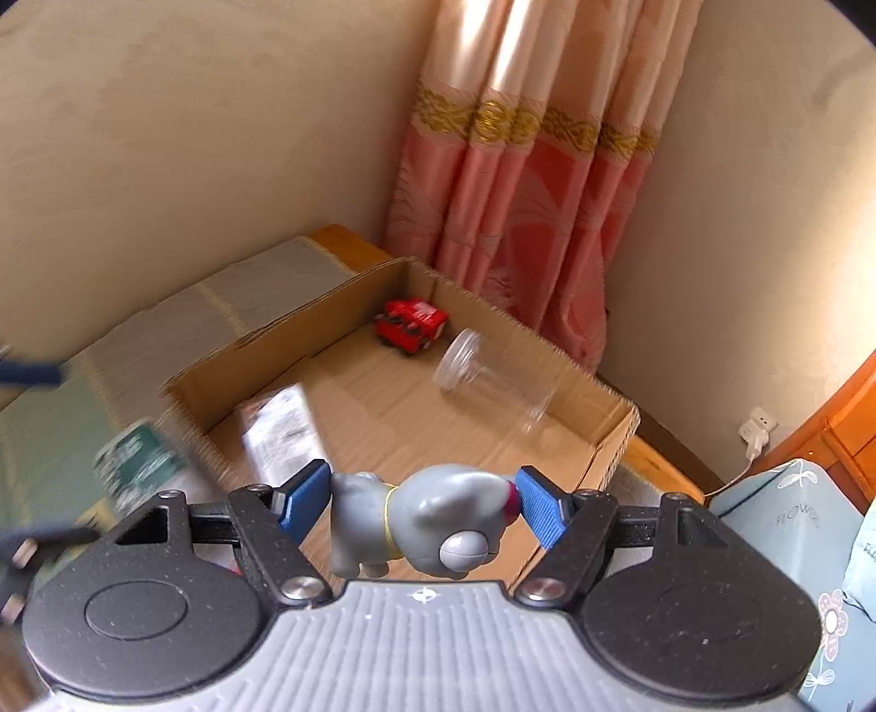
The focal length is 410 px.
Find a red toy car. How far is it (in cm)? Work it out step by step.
Pixel: (411, 325)
Endpoints: (383, 310), (436, 339)
Span in the image = √((436 − 383)² + (339 − 310)²) = 60 px
True span ≈ 5.4 cm
Distance = focal length × true span / span in the image = 410 × 5.4 / 60 = 36.9 cm
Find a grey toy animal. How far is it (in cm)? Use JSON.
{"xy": [421, 521], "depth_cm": 10.9}
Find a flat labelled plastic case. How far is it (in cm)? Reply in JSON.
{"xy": [279, 432], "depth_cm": 27.9}
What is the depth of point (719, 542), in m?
0.06
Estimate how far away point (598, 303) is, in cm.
86.4
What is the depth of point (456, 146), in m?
0.44
